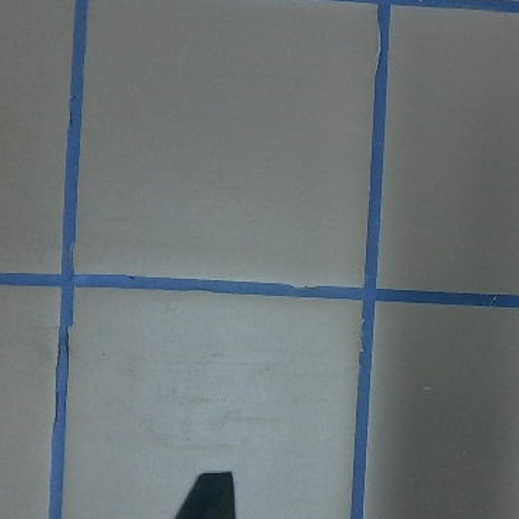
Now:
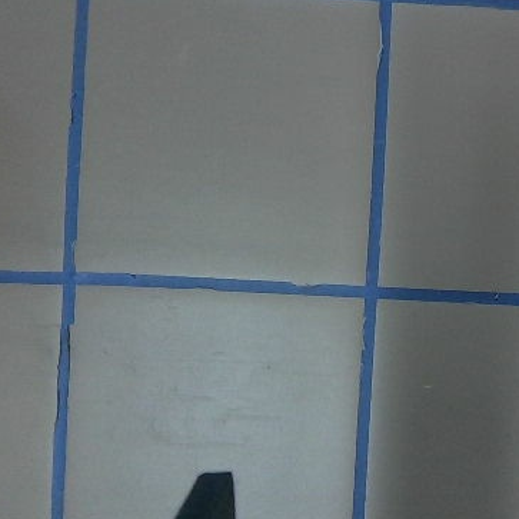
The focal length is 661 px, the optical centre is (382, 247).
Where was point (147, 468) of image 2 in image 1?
[146, 470]
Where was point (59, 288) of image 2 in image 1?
[57, 290]
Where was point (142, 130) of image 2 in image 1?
[140, 132]
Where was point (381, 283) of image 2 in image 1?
[379, 285]
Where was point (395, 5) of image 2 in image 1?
[393, 7]
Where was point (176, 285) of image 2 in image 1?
[175, 287]
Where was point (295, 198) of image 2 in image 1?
[293, 200]
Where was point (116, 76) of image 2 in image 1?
[115, 78]
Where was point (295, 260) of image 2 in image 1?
[293, 262]
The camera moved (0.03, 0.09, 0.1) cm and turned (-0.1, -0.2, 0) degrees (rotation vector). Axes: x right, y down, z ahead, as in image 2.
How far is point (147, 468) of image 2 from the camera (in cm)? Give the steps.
Same point in image 1: (146, 470)
Lens distortion: small
Without the rotation = (146, 470) rotated by (0.1, 0.2, 0) degrees = (149, 468)
Disparity in x = 149 − 147 = 2 px, too small to triangulate
Depth ≈ 53.2 cm
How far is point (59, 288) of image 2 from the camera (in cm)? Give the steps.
Same point in image 1: (57, 290)
Lens distortion: small
Without the rotation = (57, 290) rotated by (0.1, 0.2, 0) degrees = (60, 289)
Disparity in x = 60 − 59 = 1 px, too small to triangulate
Depth ≈ 52.7 cm
